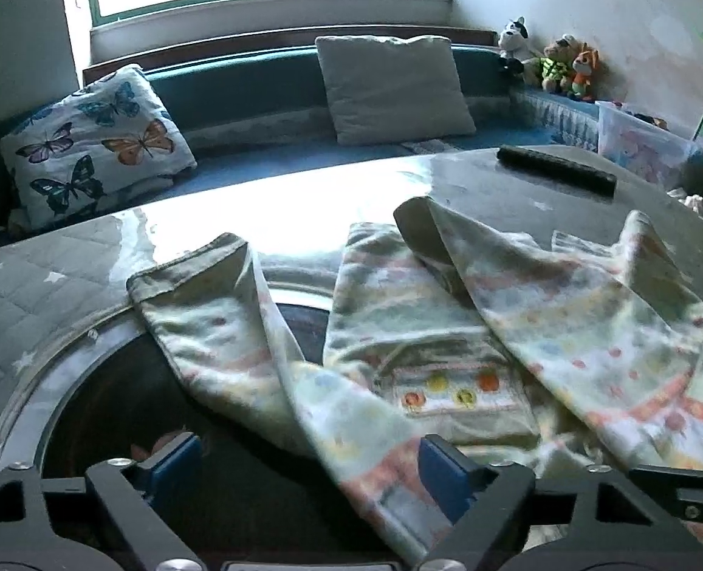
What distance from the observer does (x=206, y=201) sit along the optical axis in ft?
1.576

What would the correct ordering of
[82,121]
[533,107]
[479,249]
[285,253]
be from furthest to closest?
[533,107], [82,121], [285,253], [479,249]

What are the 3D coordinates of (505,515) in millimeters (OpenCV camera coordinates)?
(30, 42, 74)

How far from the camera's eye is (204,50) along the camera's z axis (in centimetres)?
188.3

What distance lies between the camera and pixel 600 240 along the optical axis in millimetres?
399

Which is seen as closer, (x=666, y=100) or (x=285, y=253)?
(x=285, y=253)

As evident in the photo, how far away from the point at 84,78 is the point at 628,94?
235.1 cm

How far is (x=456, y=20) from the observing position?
244.8 centimetres

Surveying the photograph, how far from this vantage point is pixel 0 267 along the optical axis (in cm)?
39.0

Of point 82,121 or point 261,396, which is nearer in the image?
point 261,396

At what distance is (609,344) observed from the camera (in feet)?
0.828

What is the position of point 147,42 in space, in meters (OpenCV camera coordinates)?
(-1.032, -1.320, 1.969)

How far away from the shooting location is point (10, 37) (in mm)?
1243

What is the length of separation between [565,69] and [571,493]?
2159mm

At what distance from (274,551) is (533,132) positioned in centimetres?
203.0

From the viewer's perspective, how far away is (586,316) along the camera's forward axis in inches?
10.90

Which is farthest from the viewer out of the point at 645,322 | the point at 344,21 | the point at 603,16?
the point at 344,21

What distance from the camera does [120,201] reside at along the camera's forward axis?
4.375 ft

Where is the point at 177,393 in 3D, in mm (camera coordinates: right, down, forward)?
(-103, 64, 250)

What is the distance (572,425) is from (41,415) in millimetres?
312

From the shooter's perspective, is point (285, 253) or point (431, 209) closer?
point (431, 209)

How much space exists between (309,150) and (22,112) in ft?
4.032

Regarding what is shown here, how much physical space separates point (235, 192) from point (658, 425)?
0.457 m
